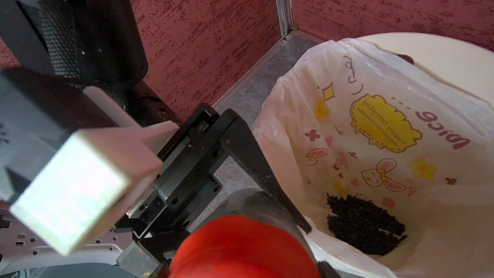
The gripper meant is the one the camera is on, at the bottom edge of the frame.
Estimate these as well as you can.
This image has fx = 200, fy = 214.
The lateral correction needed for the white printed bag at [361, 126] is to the right.
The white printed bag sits 12.7 inches from the camera.
